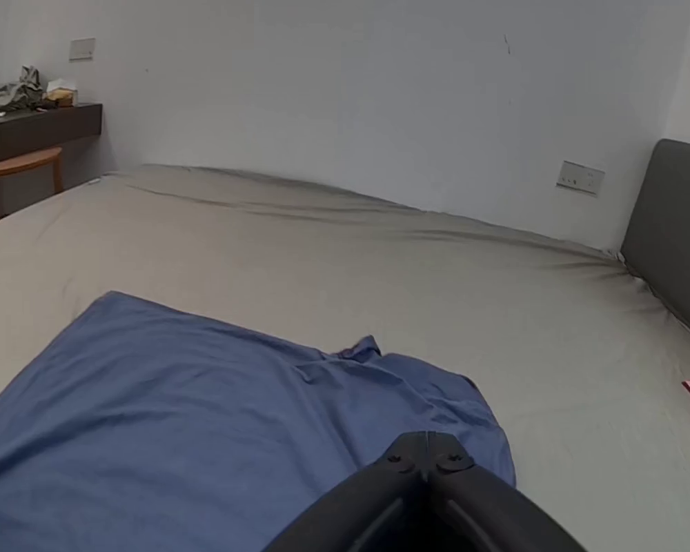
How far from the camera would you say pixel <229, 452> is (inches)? 16.6 inches
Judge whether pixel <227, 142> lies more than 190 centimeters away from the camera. no
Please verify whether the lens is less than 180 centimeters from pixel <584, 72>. yes
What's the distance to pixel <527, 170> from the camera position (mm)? 1253 millimeters
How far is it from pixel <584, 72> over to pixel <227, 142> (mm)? 1339 millimeters
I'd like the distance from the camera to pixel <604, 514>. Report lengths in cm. 34.6 centimeters
